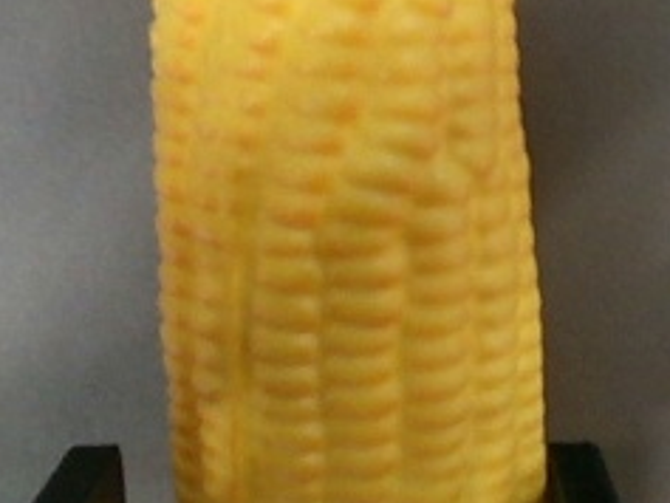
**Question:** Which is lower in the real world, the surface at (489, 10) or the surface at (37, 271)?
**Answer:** The surface at (37, 271) is lower.

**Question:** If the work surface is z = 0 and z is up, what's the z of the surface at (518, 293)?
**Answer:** It's 2.3 cm up.

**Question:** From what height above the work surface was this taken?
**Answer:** It's 14.9 cm up.

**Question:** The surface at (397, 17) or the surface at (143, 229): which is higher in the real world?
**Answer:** It's the surface at (397, 17).

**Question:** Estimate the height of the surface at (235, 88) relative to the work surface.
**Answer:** It's 2.8 cm up.

